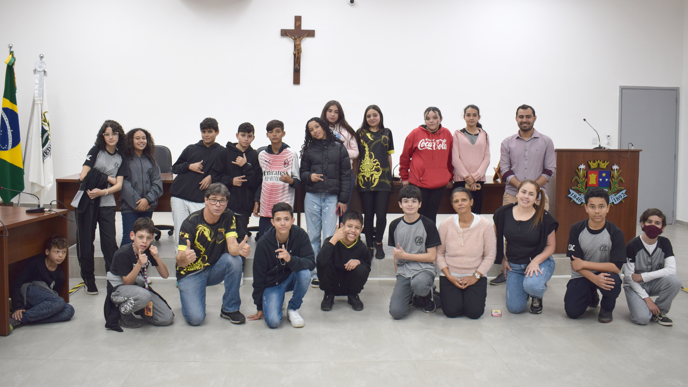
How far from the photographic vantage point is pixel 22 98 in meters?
6.29

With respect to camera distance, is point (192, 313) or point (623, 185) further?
point (623, 185)

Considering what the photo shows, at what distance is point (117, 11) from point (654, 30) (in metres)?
7.60

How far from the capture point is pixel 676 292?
9.39 ft

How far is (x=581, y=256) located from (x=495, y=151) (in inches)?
153

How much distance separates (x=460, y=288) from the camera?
297 cm

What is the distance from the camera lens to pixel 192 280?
2818mm

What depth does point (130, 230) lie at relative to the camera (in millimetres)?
3529

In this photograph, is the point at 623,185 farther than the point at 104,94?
No

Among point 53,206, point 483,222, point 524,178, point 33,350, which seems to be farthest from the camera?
point 53,206

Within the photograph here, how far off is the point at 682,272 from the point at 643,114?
3431 mm

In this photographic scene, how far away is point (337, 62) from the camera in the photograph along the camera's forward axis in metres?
6.44

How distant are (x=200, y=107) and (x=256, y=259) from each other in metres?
4.27

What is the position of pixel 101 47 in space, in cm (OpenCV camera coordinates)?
(-335, -202, 631)

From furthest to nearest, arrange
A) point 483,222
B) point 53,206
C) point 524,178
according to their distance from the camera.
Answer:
point 53,206, point 524,178, point 483,222

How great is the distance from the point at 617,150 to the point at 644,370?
2.22m

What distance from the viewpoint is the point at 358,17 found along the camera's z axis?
6414 mm

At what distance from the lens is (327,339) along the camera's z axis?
2.59 meters

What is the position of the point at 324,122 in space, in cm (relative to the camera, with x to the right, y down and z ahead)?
(-15, -55, 357)

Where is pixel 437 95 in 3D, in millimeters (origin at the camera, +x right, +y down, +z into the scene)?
(1341, -1400, 6539)

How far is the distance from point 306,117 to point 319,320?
413 centimetres

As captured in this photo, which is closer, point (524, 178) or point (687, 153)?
point (524, 178)

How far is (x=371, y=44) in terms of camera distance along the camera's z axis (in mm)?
6426
